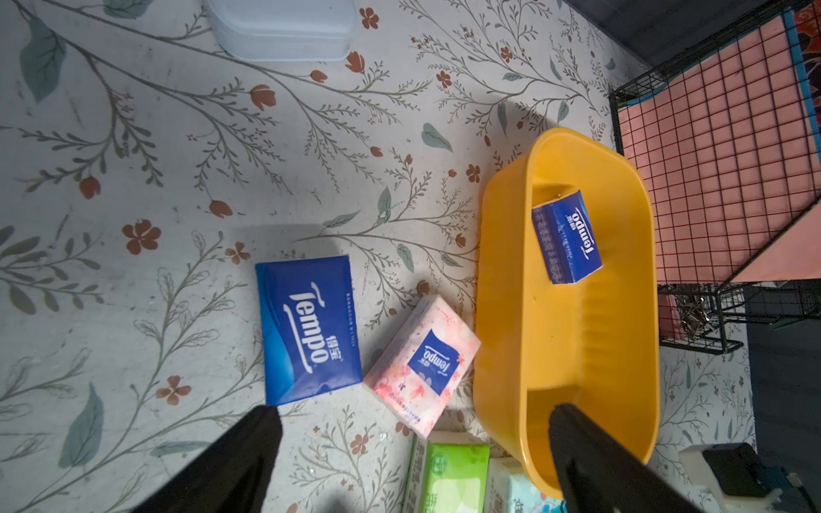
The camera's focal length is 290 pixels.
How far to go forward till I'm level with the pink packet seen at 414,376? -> 7.1 cm
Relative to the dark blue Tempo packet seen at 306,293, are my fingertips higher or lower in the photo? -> Lower
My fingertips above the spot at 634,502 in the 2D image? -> Yes
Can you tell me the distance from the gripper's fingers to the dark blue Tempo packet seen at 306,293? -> 9.5 cm
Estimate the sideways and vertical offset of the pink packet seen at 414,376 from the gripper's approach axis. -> Right by 0.3 cm and down by 6.2 cm
